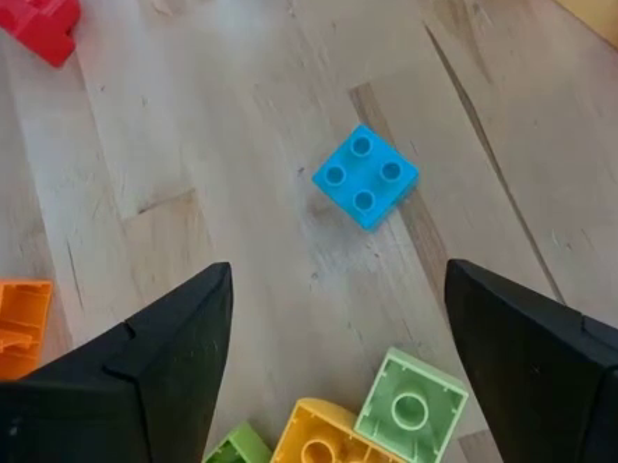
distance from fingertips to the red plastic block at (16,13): 240 mm.
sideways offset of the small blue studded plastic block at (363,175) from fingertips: 13 mm to the right.
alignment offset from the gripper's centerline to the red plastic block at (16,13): 163 mm to the left / 69 mm up.
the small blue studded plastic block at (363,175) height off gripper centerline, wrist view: 4 mm up.
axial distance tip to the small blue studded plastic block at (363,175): 82 mm.
